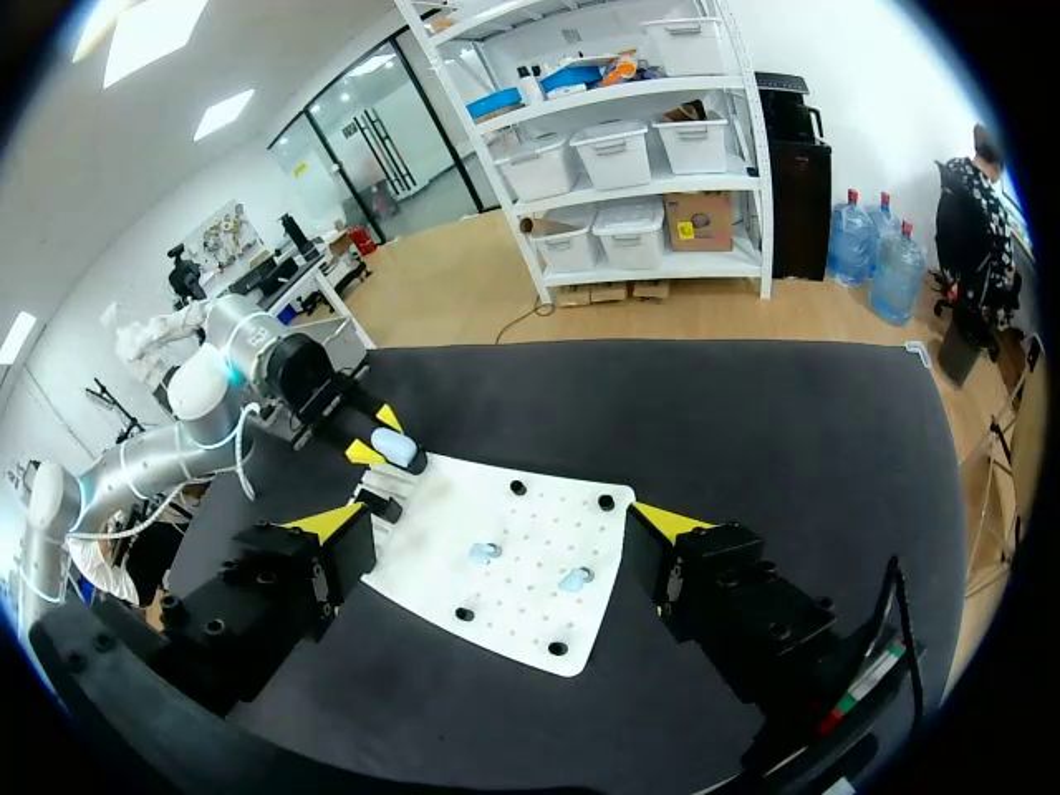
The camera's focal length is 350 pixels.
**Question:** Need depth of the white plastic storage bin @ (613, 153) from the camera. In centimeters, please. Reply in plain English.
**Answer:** 105.0 cm.

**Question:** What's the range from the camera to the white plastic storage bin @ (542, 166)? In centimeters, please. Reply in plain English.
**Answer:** I'd estimate 122.8 cm.

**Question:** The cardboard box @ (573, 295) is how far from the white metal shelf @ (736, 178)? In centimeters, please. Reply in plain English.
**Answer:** My estimate is 101.6 cm.

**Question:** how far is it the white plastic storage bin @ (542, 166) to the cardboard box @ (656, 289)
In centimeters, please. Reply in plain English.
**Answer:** Looks like 76.5 cm.

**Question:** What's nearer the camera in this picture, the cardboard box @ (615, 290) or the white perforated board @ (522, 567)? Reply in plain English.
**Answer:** The white perforated board, I think.

